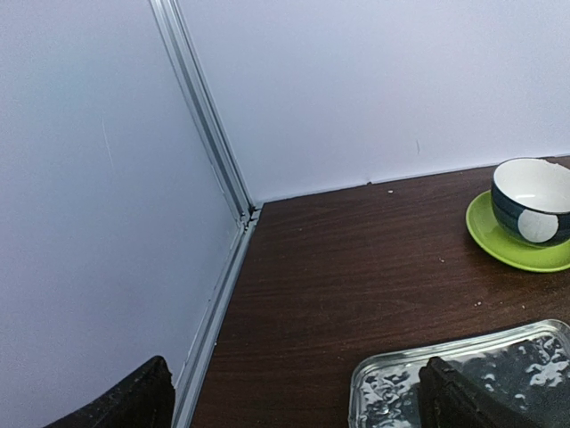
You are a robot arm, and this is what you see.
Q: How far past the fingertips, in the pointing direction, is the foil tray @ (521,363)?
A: 1.8 in
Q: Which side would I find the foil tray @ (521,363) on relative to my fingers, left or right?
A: right
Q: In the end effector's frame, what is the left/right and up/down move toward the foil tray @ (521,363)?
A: 6.9 in to the right and 3.1 in down
